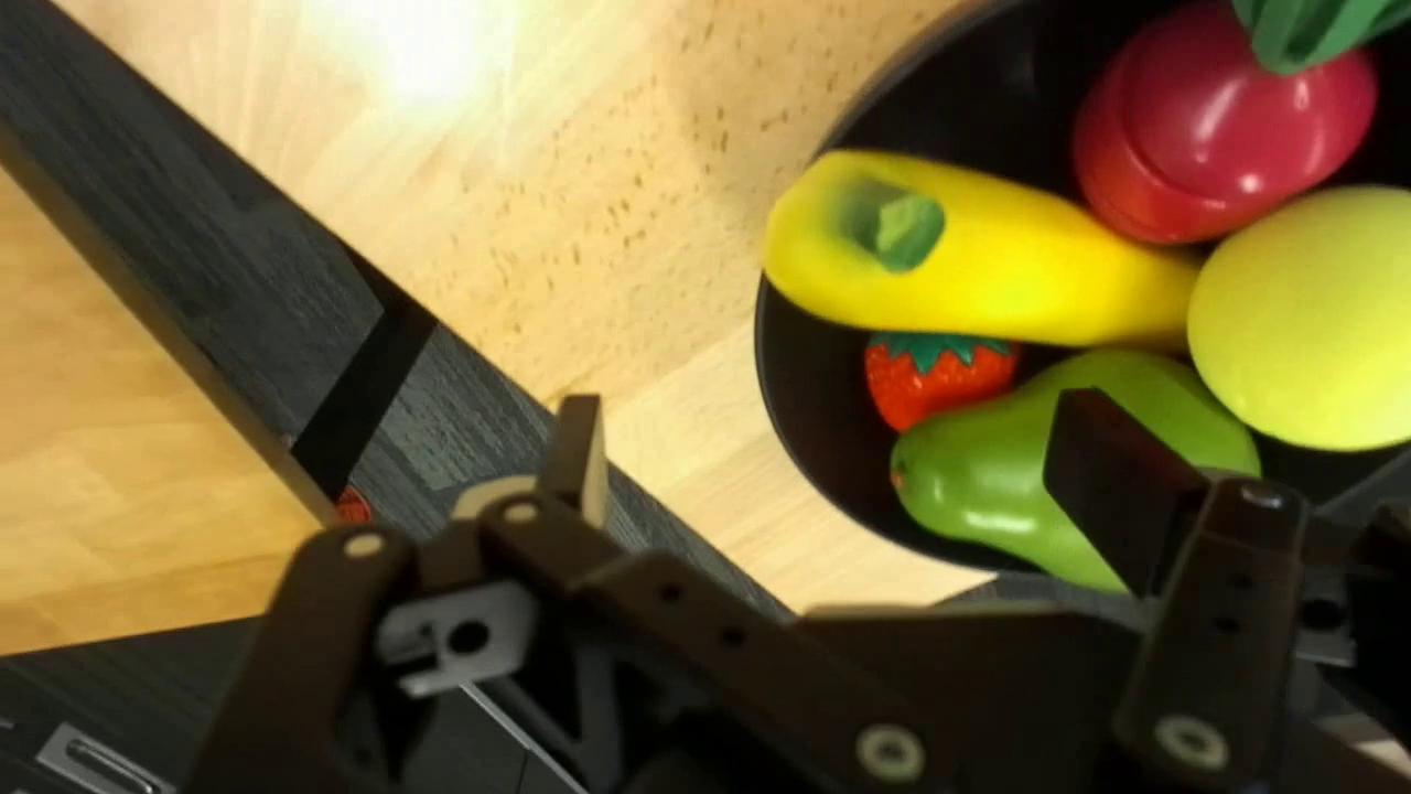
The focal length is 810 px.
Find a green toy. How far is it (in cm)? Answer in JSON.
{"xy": [967, 459], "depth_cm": 20.5}
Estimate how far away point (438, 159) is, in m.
0.247
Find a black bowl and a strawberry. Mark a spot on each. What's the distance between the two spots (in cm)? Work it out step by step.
Black bowl: at (972, 97), depth ~ 20.1 cm
Strawberry: at (933, 371), depth ~ 22.7 cm
Gap in the image plane ~ 6.7 cm
Depth gap = 22.7 - 20.1 = 2.6 cm
Straight-line distance = sqrt(gap in the image plane**2 + depth gap**2) = sqrt(6.7**2 + 2.6**2) = 7.2 cm
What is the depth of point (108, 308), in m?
0.488
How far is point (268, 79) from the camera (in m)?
0.236
